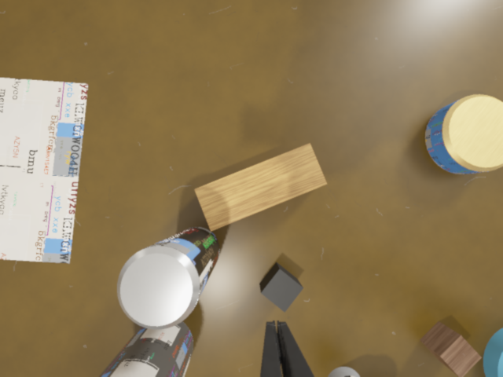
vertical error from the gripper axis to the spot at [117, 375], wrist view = 73 mm down
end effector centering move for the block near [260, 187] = 3 mm left, 64 mm up
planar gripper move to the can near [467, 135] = 218 mm right, 119 mm up
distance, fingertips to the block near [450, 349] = 265 mm
